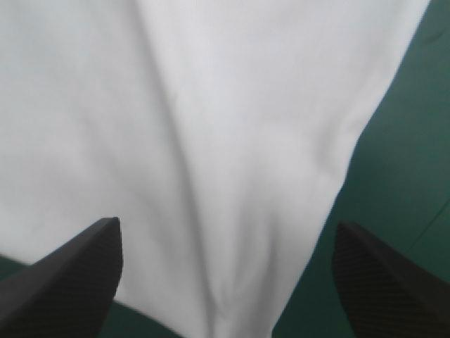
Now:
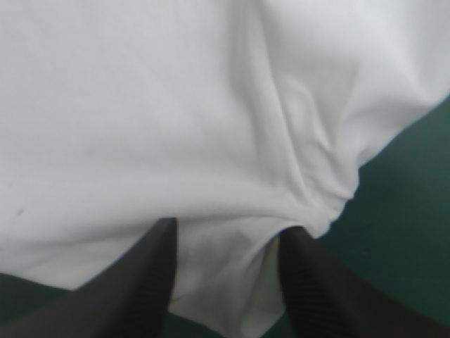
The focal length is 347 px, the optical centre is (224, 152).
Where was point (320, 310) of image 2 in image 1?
on the gripper
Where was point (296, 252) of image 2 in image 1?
on the gripper
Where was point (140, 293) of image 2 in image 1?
on the gripper
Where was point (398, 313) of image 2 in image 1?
on the gripper
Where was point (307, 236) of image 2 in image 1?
on the gripper
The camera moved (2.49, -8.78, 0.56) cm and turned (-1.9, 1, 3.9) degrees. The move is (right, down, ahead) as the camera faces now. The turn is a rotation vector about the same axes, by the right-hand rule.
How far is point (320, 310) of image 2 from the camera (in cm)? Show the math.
Same point in image 1: it moves with the camera, so can't triangulate
Depth by eye: about 7.8 cm
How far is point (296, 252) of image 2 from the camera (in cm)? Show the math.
Same point in image 1: it moves with the camera, so can't triangulate
Depth by eye: about 10.0 cm
